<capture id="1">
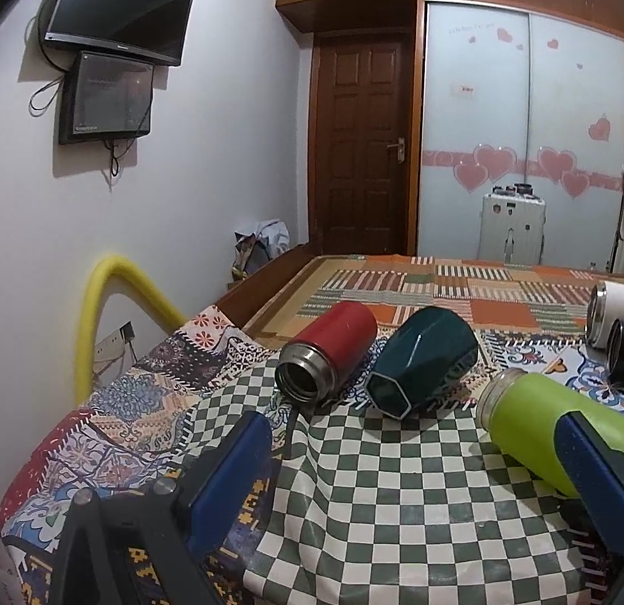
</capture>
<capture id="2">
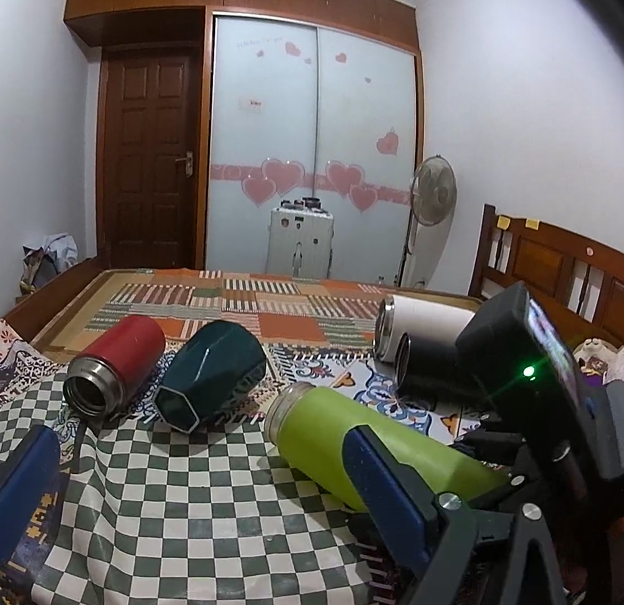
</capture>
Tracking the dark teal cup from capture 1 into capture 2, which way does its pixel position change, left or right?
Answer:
left
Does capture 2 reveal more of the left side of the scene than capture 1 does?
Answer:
no
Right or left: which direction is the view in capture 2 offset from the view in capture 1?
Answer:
right
